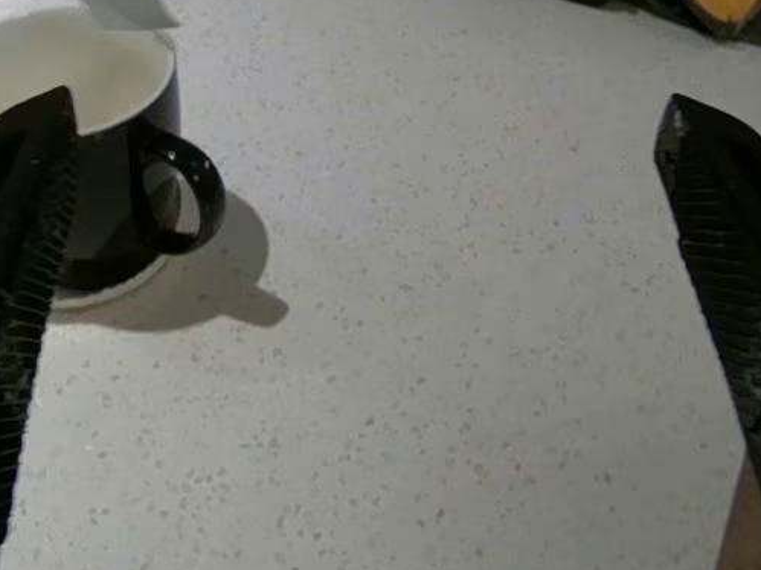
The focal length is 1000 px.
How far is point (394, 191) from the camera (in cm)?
46.9
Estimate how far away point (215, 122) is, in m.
0.51
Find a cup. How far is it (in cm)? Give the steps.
Location: (38, 52)
Edges: (17, 17), (162, 257)
Size in pixels = sqrt((162 - 17)^2 + (257 - 17)^2) = 280 px
Actual size: about 11.6 cm
Depth = focal length * actual size / size in pixels = 1000 * 11.6 / 280 = 41.4 cm
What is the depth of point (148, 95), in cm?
38.0
